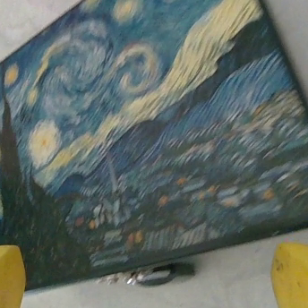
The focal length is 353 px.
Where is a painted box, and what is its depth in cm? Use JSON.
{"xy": [154, 120], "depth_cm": 18.6}
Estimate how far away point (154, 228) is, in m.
0.173
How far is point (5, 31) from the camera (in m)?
0.457
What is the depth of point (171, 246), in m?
0.165
